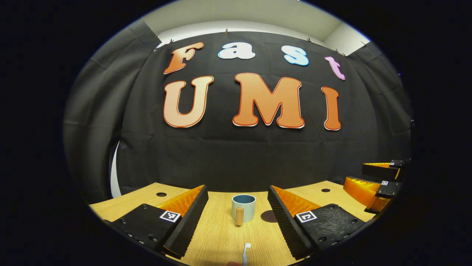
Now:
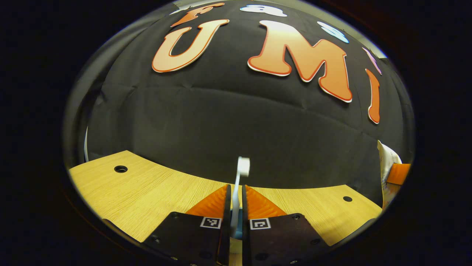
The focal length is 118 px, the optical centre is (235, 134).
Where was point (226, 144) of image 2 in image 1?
[229, 169]
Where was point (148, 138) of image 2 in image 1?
[176, 172]
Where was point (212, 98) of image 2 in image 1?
[216, 145]
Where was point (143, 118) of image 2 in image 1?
[169, 159]
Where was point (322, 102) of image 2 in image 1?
[281, 134]
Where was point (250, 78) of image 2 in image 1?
[235, 131]
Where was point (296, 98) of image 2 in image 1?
[264, 137]
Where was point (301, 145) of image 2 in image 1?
[274, 162]
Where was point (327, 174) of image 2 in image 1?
[302, 176]
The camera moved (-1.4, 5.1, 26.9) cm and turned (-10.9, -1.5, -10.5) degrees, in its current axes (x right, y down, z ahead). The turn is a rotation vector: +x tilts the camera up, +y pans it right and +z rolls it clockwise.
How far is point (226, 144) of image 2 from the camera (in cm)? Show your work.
Match in image 1: (229, 169)
Lens distortion: too large to triangulate
Depth by eye ≈ 35.7 cm
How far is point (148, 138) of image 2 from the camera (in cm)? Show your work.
Match in image 1: (176, 172)
Lens distortion: too large to triangulate
Depth by eye ≈ 38.9 cm
